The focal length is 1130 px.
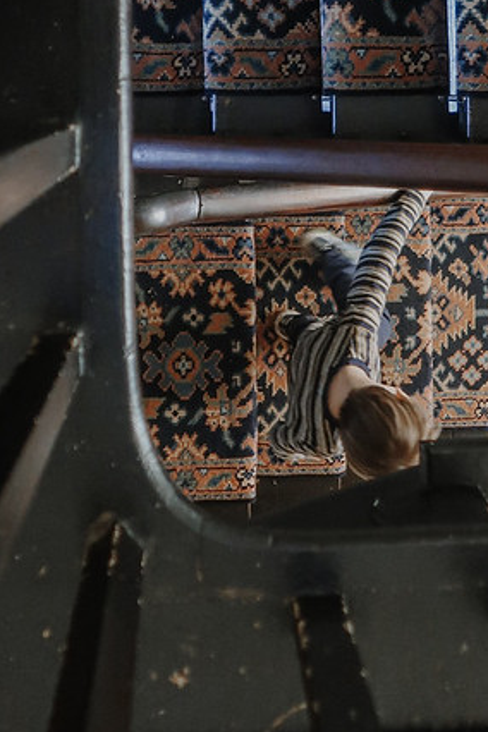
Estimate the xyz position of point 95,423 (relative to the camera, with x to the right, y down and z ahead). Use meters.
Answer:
(-0.13, 0.05, 0.99)

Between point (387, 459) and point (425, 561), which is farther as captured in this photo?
point (387, 459)

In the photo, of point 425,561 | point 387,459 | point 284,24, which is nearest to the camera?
point 425,561

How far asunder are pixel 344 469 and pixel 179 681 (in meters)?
2.57

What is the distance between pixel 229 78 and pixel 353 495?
1.89 m

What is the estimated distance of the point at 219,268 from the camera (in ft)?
10.5

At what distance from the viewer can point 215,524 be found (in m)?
0.98

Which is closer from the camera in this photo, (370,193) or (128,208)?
(128,208)

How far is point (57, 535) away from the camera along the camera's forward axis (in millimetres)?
985

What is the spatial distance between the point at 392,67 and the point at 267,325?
0.96m

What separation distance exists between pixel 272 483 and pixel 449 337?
0.76 m

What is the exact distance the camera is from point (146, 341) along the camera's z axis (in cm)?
325

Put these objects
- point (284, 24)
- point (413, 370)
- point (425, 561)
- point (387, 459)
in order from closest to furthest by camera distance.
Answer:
1. point (425, 561)
2. point (387, 459)
3. point (284, 24)
4. point (413, 370)

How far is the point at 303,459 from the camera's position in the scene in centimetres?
347

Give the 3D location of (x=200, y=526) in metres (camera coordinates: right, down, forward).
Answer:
(-0.04, 0.14, 0.97)

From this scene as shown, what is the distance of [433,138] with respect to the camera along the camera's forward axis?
251 centimetres

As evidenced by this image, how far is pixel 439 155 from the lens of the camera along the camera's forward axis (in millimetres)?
2037

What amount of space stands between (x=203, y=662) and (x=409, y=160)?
1.31 m

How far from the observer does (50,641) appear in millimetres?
992

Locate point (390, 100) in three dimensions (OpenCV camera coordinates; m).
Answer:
(0.35, -0.62, 2.62)

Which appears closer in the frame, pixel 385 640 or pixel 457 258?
pixel 385 640

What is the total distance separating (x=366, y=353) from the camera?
2.65 meters

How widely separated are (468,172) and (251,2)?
3.49 feet
